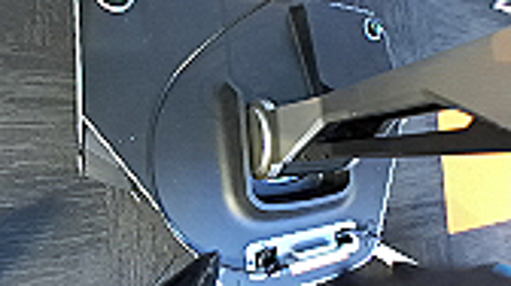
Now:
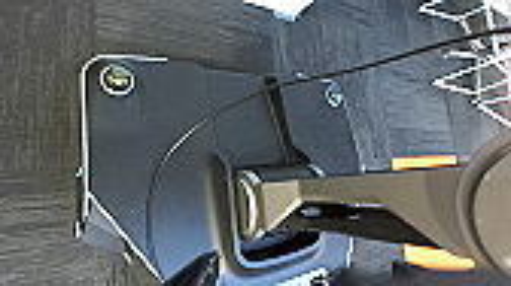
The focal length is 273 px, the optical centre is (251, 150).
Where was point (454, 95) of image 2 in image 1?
out of view
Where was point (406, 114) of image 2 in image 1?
hidden
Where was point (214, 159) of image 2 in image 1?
[225, 88]
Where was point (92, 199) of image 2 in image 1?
[87, 123]
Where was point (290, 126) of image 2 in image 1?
[318, 59]
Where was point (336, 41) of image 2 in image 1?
out of view
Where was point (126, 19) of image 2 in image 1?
out of view
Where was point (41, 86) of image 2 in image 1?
[49, 21]
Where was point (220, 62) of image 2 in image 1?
out of view
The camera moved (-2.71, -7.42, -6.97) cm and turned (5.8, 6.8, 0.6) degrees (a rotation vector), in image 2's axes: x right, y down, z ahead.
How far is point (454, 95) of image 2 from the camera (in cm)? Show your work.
Same point in image 1: out of view, so can't triangulate
Depth by eye ≈ 168.7 cm
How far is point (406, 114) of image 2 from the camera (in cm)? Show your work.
Same point in image 1: hidden, so can't triangulate
Depth by eye ≈ 139.5 cm
